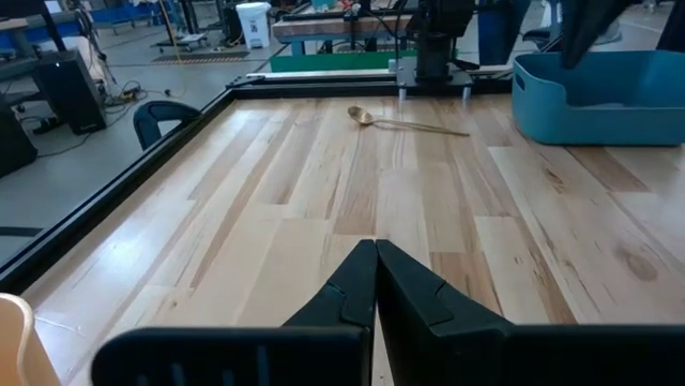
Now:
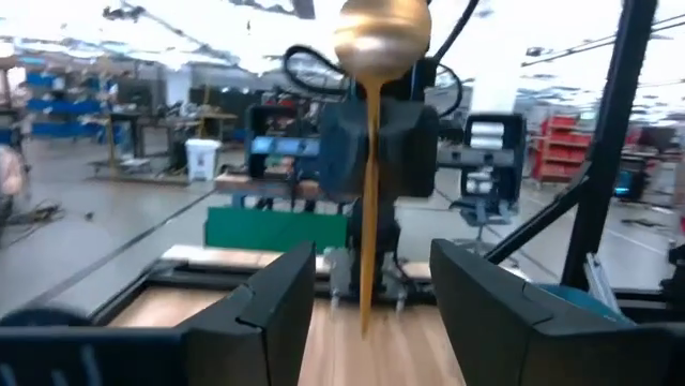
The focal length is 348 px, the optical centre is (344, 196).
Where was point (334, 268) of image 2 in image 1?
[400, 70]
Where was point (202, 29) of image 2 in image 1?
out of view
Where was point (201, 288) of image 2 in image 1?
[281, 97]
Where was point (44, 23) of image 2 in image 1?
out of view
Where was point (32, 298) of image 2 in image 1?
hidden
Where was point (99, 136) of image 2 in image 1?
[153, 17]
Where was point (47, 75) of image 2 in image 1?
out of view
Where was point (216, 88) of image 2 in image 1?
out of view
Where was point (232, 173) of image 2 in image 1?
[288, 19]
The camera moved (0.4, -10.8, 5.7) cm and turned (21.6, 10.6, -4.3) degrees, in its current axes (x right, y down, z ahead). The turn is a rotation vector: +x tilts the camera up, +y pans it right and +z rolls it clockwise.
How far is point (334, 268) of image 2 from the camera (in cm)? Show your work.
In image 1: (400, 70)
Lens distortion: small
Corrected for the turn = (400, 70) rotated by (-21.6, -10.6, 4.3) degrees = (337, 209)
Disparity in y = 209 - 268 = -59 px
Pixels from centre = 209 - 196 = 13 px
Depth = (focal length * move down - pixels from centre * move ahead) / disparity = (348 * (-10.8) - 13 * 5.7) / (-59) = (-3758.4 - 74.1) / (-59) = -3832.5 / (-59) = 65.0 cm
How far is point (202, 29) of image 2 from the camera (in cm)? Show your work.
In image 1: out of view, so can't triangulate
Depth by eye ~ 474.0 cm
